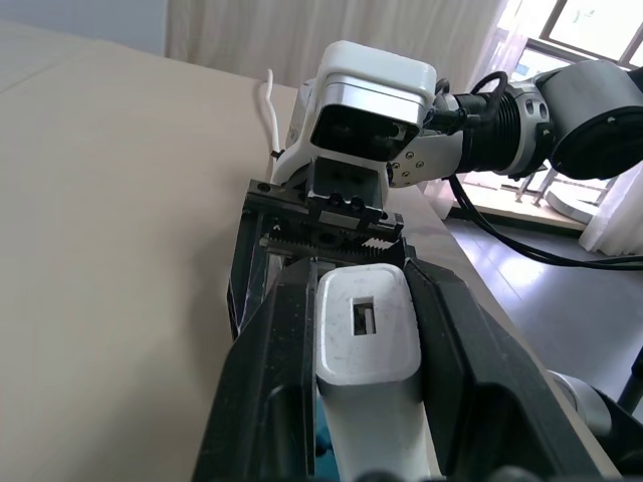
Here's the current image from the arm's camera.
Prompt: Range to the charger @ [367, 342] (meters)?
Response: 0.079m

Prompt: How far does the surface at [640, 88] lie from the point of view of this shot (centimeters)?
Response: 24.5cm

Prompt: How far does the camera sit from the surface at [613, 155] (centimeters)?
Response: 25.2cm

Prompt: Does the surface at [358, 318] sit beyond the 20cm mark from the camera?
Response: no

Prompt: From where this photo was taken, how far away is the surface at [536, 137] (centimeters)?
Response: 26.5cm

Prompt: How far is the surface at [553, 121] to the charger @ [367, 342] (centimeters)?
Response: 25.9cm

